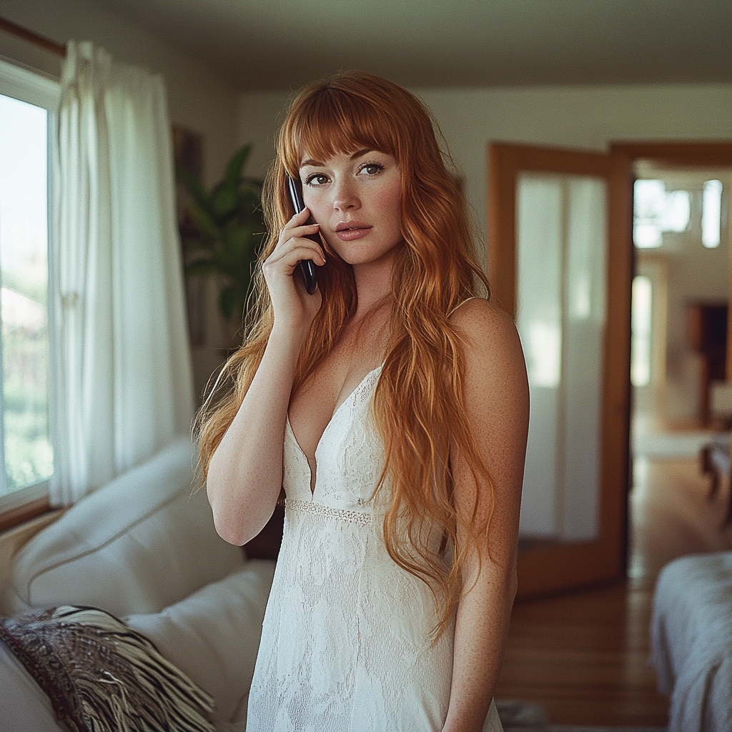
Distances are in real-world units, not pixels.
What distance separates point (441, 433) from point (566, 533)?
142 inches

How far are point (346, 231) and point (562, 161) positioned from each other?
3.29m

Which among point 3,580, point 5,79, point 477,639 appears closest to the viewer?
point 477,639

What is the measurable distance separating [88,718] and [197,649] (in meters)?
0.43

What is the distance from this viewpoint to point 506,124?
4480 millimetres

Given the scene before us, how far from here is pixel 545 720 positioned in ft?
8.57

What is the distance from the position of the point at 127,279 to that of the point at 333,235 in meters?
1.97

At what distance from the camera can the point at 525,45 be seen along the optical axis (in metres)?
3.56

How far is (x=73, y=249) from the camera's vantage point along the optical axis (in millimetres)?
2611

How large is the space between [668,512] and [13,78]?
5.40 meters

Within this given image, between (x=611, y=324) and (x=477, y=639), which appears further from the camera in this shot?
(x=611, y=324)

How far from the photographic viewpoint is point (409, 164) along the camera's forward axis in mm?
1104

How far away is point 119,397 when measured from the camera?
288 centimetres

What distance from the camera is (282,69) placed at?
13.3 feet

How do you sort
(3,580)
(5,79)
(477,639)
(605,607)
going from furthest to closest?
(605,607) > (5,79) > (3,580) > (477,639)

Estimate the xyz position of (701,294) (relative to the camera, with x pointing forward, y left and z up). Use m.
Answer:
(10.91, -4.81, 1.03)

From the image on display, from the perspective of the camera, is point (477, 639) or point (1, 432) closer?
point (477, 639)

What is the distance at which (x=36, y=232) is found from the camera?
105 inches

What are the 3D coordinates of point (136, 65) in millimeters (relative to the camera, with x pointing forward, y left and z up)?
(3338, 1004, 1317)

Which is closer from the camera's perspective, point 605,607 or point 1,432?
point 1,432

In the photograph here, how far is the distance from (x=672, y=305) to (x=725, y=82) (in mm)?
7146

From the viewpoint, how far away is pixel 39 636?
1.62 meters

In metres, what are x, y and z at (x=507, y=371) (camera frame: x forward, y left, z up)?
(1.04, -0.19, -0.01)
